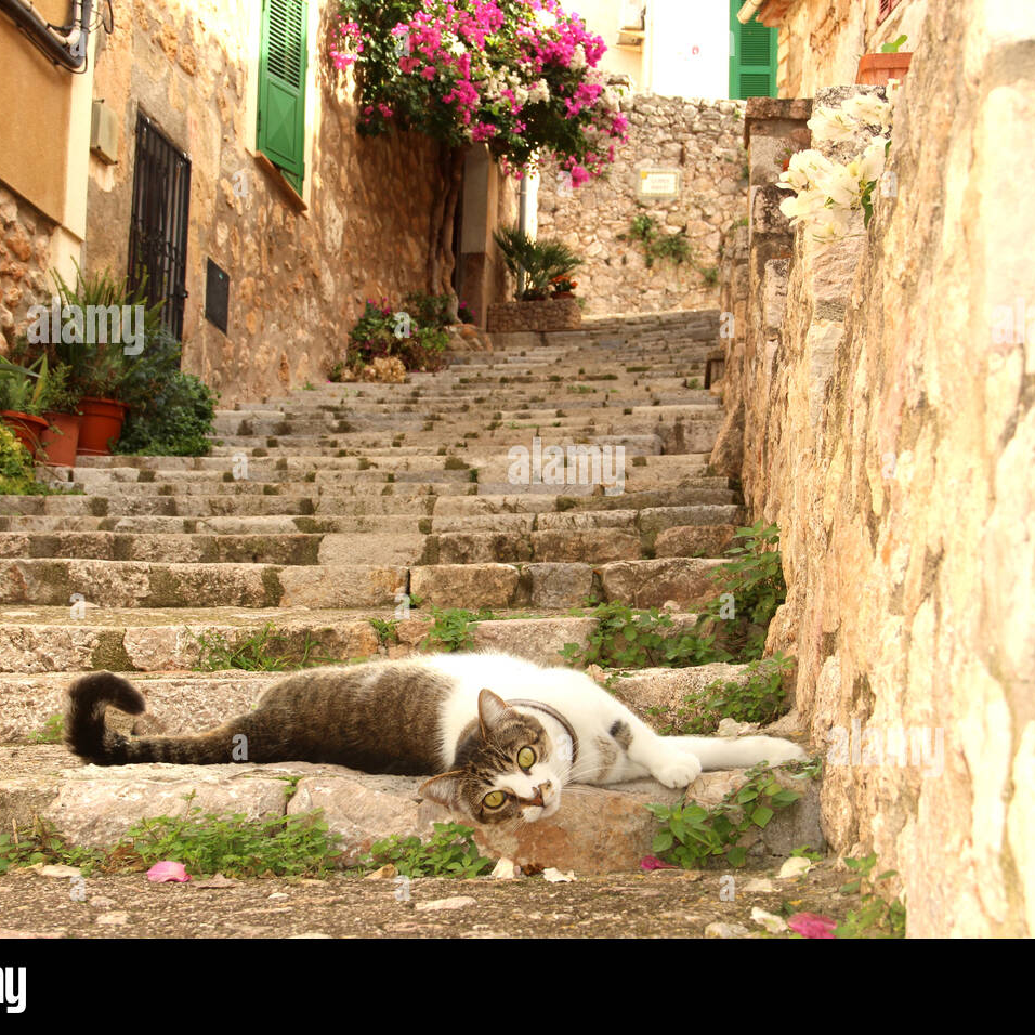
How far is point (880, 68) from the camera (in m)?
4.06
